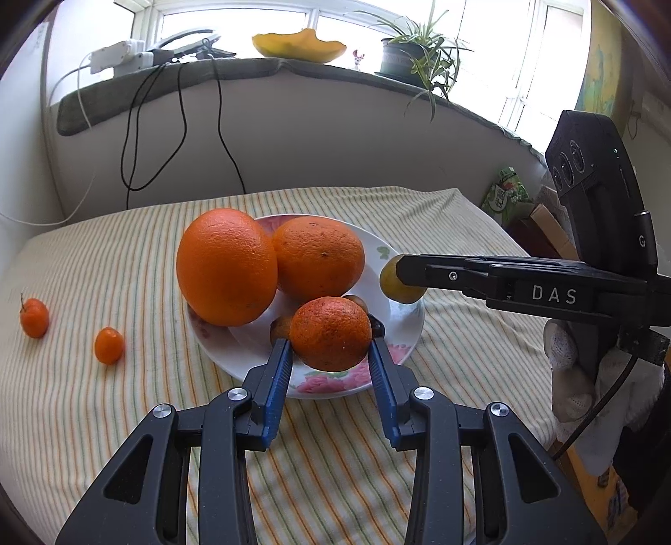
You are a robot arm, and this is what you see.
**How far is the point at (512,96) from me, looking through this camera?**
Its depth is about 120.4 cm.

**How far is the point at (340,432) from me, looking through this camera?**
Its depth is about 14.0 cm.

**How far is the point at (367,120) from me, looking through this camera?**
Its depth is about 44.4 cm.

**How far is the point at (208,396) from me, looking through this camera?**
Its depth is about 14.0 cm.

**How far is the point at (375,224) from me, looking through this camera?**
Its depth is about 32.0 cm.

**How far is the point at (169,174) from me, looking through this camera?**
Its depth is about 35.7 cm.

